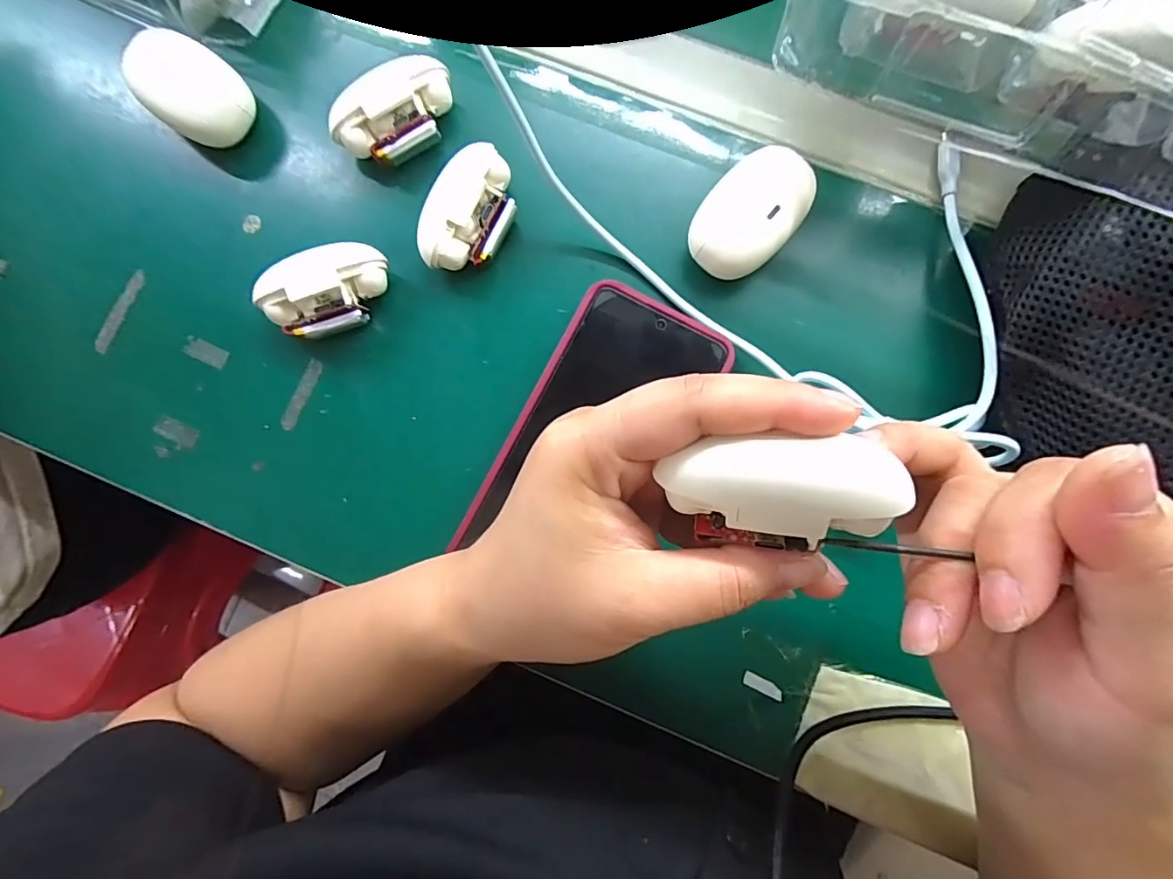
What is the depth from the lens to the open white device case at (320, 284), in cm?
25.6
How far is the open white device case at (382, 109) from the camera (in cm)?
25.8
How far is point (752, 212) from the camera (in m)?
0.238
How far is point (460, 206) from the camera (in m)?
0.243
